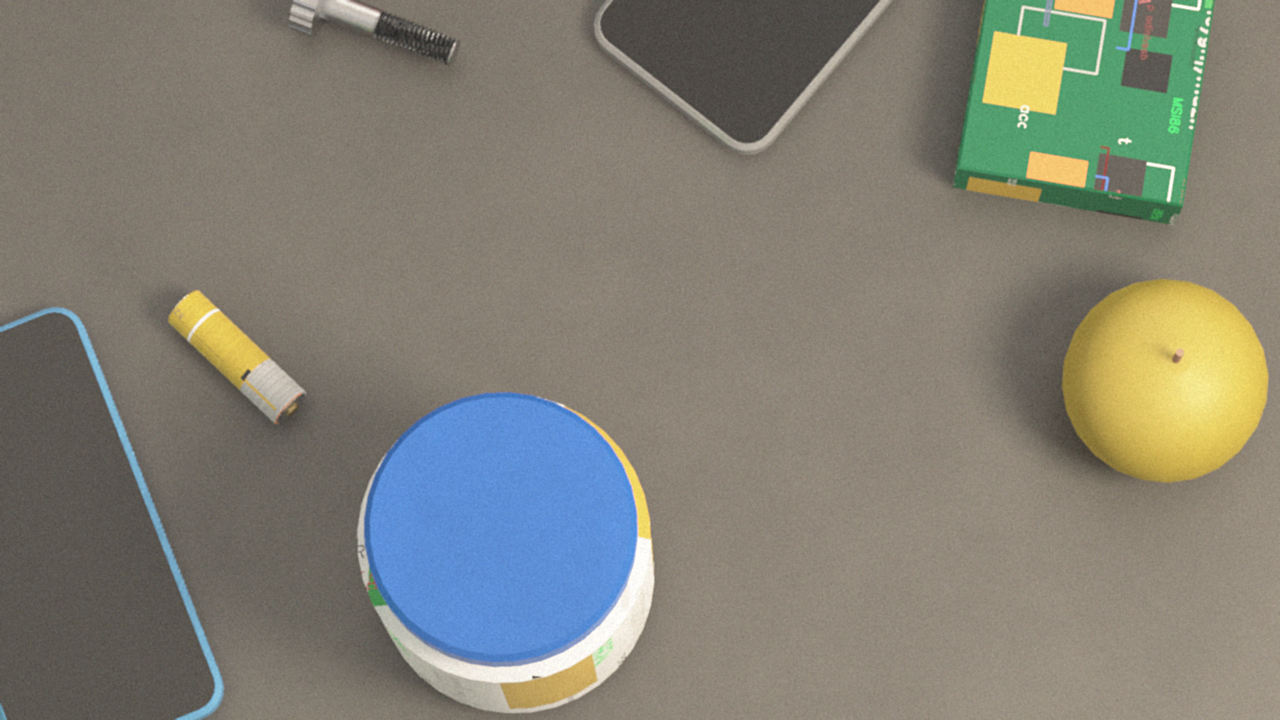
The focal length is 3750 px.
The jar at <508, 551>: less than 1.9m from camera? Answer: yes
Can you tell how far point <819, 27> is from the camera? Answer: 1.24m
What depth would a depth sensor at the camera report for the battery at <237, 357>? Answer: 1.21m
